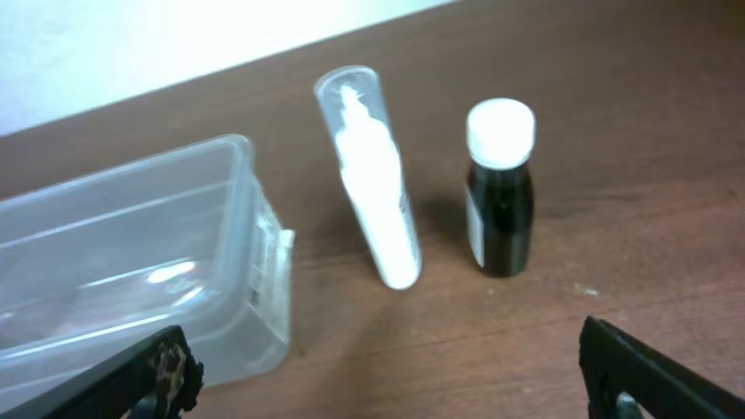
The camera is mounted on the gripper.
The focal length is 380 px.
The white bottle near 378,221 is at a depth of 21.0 centimeters.
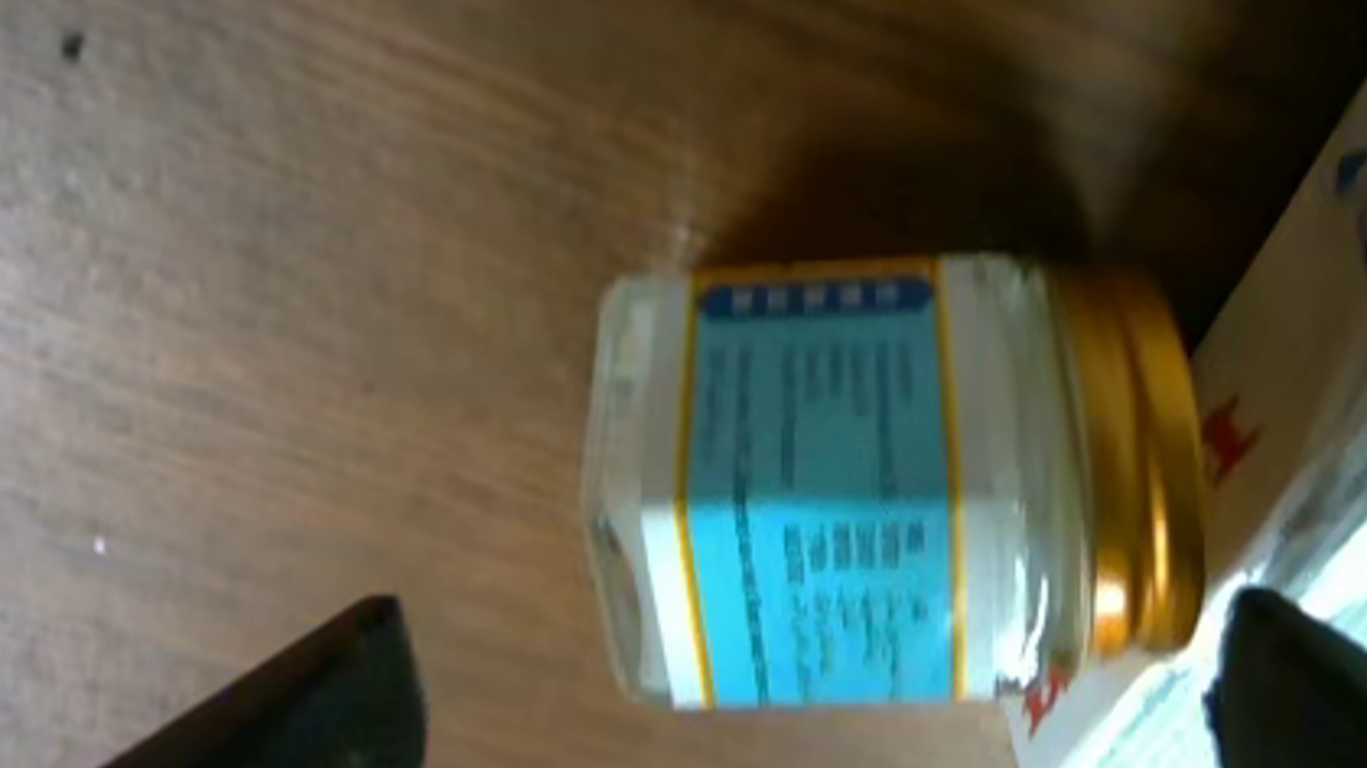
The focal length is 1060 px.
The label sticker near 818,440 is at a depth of 8.3 centimeters.
